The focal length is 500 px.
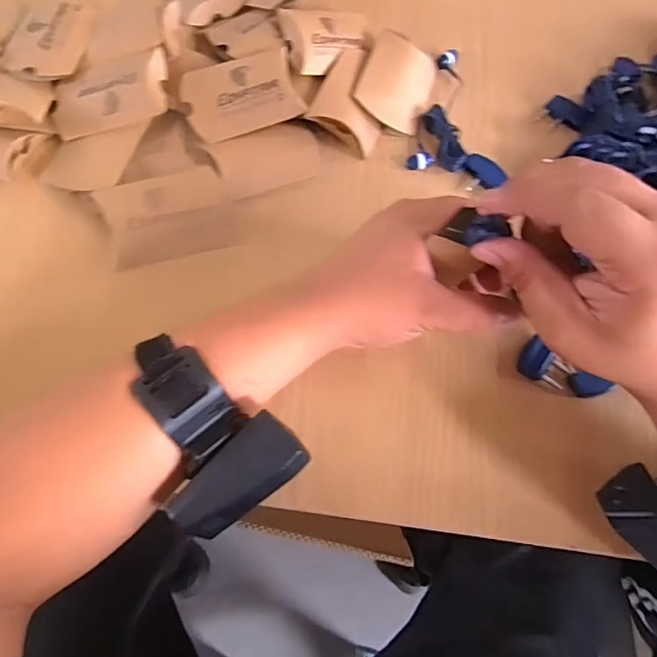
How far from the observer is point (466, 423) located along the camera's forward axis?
319mm

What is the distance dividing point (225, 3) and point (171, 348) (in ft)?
1.065

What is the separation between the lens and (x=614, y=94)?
1.273ft

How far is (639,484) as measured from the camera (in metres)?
0.267

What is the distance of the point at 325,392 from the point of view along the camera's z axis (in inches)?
12.57

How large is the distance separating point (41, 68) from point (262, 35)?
0.168m

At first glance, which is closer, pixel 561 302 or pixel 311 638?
pixel 561 302

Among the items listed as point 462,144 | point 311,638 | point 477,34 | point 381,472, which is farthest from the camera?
point 311,638

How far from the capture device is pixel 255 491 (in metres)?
0.240

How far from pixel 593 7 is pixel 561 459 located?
1.370 ft

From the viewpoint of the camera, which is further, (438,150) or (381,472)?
(438,150)

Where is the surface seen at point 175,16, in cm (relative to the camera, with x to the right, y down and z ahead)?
(-12.1, -24.9, 39.1)

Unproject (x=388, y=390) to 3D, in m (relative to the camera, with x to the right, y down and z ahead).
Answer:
(0.039, 0.040, 0.324)

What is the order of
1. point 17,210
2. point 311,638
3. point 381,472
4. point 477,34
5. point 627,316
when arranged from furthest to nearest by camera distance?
point 311,638, point 477,34, point 17,210, point 381,472, point 627,316

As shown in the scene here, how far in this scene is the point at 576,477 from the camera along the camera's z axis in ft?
1.023

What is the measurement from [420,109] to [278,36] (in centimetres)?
12.6

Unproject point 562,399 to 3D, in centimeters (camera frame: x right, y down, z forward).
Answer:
(15.2, 4.5, 32.7)

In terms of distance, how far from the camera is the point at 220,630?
936 millimetres

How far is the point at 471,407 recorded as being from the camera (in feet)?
1.060

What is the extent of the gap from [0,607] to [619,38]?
23.93 inches

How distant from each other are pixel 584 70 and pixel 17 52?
46.2 cm

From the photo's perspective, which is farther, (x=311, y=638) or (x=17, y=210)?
(x=311, y=638)

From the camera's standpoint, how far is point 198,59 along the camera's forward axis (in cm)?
39.3
